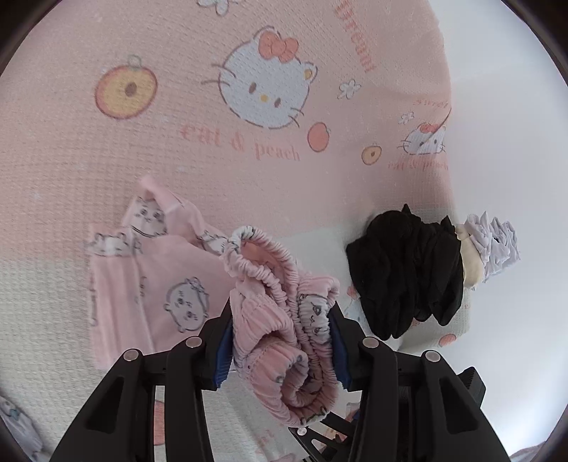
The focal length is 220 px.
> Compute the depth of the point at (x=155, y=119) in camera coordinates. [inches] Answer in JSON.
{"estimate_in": 6.7}
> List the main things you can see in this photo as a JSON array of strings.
["pink cat-print bedding", "pink and grey patterned cloth lying on the bedding", "bunched pink cloth between the gripper fingers", "crumpled black cloth", "crumpled grey-white cloth", "black gripper fingers"]
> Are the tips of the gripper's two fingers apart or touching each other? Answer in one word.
Apart
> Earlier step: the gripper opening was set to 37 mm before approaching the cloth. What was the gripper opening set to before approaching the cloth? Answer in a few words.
37 mm
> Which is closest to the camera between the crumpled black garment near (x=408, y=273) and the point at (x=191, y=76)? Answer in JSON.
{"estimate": "point at (x=191, y=76)"}
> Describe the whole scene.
A black two-fingered gripper reaches over pink bedding printed with white cat faces and flowers, with a bunched pink cloth between its fingers. Another pink and grey patterned cloth lies on the bedding behind it. On the right are crumpled black and pale cloths, next to a plain light area.
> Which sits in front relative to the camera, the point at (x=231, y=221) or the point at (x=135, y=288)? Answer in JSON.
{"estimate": "point at (x=135, y=288)"}
